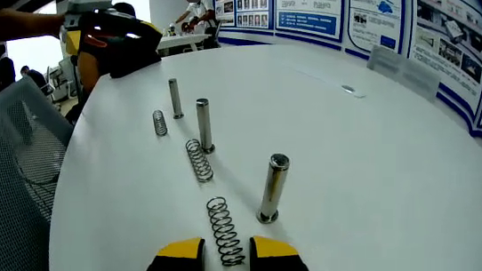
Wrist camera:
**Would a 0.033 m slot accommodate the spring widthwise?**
yes

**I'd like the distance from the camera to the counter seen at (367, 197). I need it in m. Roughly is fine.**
0.14 m

